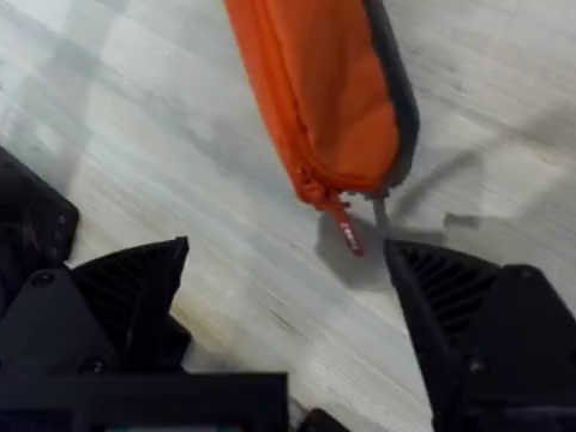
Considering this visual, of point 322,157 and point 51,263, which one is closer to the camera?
point 322,157

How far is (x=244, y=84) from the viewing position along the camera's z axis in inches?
13.07

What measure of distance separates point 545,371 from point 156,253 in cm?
13.0

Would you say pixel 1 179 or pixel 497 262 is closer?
pixel 497 262

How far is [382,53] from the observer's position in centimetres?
28.0

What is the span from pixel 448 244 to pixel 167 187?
23.8 cm

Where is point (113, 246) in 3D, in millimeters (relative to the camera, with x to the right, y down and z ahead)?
(-174, 30, 435)

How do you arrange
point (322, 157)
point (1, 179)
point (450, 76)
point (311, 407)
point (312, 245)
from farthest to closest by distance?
point (1, 179) → point (311, 407) → point (312, 245) → point (450, 76) → point (322, 157)

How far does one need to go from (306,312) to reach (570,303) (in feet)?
0.573

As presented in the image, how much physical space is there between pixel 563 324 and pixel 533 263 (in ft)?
0.522

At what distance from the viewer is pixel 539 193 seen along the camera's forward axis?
0.834ft

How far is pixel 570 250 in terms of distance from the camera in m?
0.252

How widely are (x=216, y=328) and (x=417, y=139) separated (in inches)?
9.31

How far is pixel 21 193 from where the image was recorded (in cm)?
46.3

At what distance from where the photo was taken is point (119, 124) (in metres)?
0.400

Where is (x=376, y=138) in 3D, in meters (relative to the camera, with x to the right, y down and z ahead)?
(0.050, -0.044, 0.251)

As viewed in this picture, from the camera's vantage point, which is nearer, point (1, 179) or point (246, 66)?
point (246, 66)

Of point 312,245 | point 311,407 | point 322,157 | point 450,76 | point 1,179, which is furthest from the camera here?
point 1,179

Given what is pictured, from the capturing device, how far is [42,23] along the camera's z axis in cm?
42.3

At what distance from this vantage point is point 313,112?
22.3 cm

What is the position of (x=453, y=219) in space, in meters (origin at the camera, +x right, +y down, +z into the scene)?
(0.104, 0.002, 0.279)

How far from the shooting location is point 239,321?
37.8 centimetres

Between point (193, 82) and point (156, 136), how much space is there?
6.2cm
